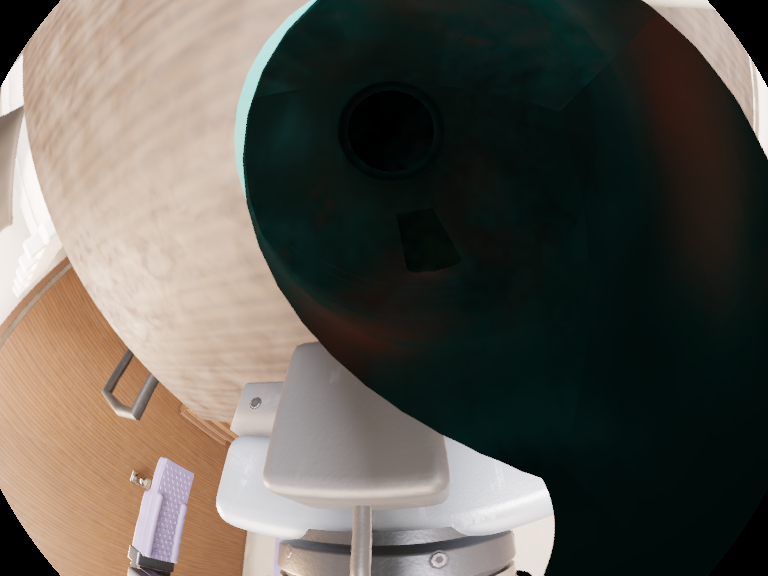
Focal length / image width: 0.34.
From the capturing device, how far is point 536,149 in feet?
0.181

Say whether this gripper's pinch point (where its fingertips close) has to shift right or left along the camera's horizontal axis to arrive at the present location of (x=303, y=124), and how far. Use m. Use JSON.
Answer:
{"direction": "left", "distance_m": 0.027}

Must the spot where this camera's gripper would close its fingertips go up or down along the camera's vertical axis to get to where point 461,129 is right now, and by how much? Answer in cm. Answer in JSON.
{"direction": "up", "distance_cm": 7.5}

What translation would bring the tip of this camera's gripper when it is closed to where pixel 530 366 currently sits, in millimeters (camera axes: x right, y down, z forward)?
(15, 13, -135)

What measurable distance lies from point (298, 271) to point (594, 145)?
0.063 metres

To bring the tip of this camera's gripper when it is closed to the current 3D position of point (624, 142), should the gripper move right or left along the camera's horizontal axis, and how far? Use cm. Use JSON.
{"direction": "right", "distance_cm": 2.9}

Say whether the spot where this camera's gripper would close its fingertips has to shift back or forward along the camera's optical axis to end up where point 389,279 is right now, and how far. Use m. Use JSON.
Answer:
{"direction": "back", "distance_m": 0.091}

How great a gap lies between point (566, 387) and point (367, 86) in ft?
0.550

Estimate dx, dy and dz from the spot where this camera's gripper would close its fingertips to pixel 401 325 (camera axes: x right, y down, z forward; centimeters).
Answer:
(0.3, 1.1, -11.7)

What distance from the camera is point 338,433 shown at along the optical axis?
1.50 inches

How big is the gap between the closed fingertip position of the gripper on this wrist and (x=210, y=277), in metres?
0.165

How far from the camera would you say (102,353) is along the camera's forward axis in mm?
840

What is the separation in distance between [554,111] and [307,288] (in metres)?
0.064

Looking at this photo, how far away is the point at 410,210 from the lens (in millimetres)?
112

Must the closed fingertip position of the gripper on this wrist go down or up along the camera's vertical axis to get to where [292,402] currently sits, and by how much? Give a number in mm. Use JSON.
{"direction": "down", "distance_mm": 27}

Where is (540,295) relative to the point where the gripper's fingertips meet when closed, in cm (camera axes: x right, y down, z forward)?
(2.5, 0.6, -12.2)

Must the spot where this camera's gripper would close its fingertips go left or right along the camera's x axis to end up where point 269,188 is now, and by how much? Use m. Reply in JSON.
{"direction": "left", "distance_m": 0.026}

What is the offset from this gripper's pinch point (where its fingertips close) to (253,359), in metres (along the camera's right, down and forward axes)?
(-0.152, 0.088, 0.111)

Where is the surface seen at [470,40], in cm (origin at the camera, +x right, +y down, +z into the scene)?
(2.2, -6.3, 4.3)

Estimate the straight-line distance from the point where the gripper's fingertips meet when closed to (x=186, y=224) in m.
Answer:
0.173
